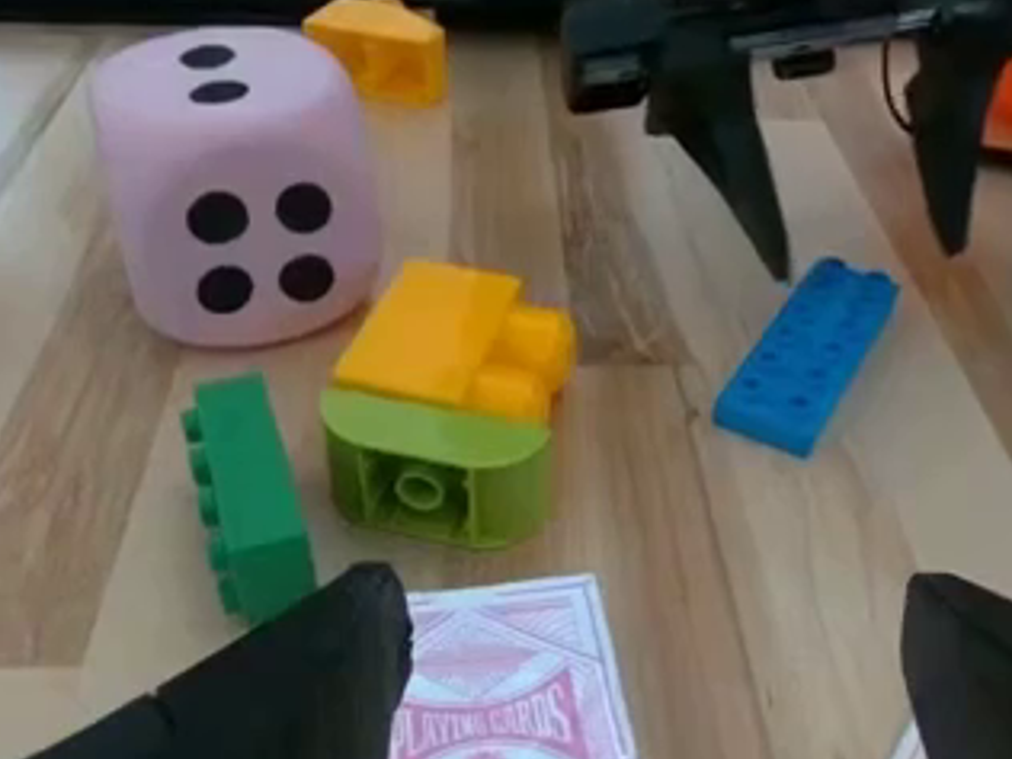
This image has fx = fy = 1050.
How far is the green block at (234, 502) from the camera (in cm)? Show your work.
Actual span: about 2.4 cm
Endpoints: (200, 511), (293, 488)
Span in pixels = sqrt((293 - 200)^2 + (511 - 488)^2) = 96 px
Depth = focal length * actual span / span in pixels = 1050 * 2.4 / 96 = 26.2 cm
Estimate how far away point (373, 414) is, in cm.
27.9
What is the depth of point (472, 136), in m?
0.467
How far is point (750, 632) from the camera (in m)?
0.269
